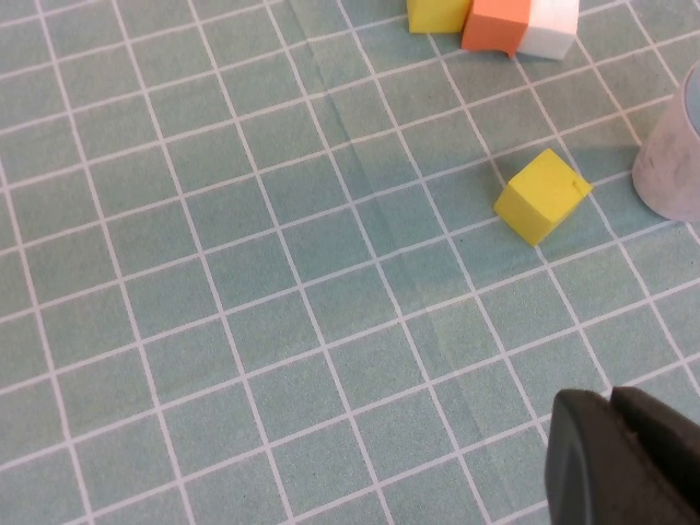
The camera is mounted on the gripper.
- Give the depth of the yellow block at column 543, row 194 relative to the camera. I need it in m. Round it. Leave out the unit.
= 0.38
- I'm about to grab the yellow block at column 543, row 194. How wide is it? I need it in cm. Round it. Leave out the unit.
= 5
